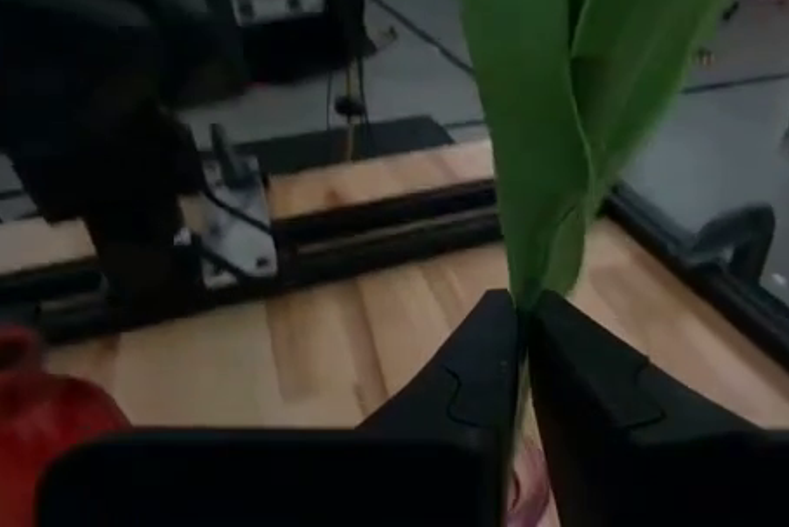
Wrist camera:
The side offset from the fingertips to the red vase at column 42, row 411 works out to 18 centimetres to the left.
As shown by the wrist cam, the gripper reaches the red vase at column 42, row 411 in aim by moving down.
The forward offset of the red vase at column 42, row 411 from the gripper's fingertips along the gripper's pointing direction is 9 centimetres.
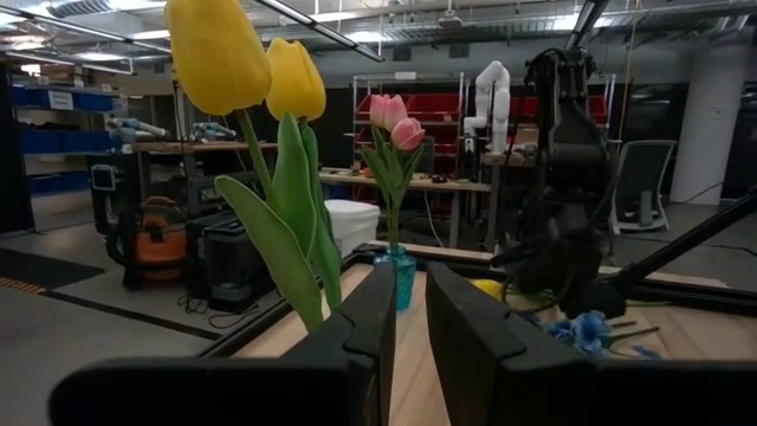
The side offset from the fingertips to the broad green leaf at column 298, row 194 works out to 5 centimetres to the left.
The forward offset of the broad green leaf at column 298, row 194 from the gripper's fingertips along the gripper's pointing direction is 7 centimetres.
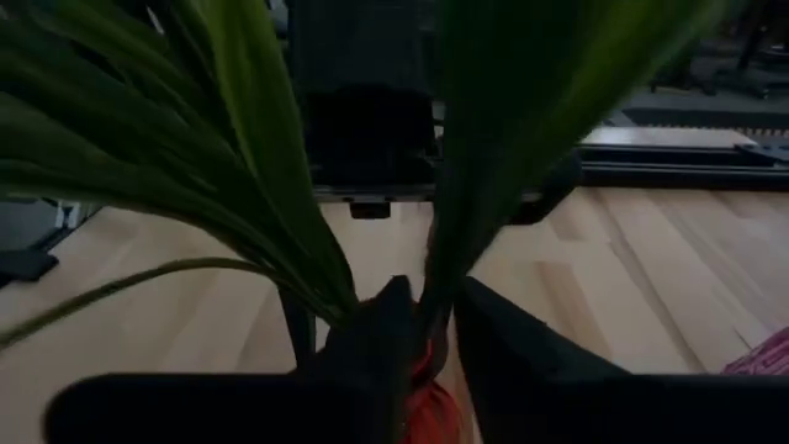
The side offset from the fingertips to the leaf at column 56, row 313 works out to 24 centimetres to the left.
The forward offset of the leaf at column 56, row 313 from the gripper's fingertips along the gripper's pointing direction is 13 centimetres.
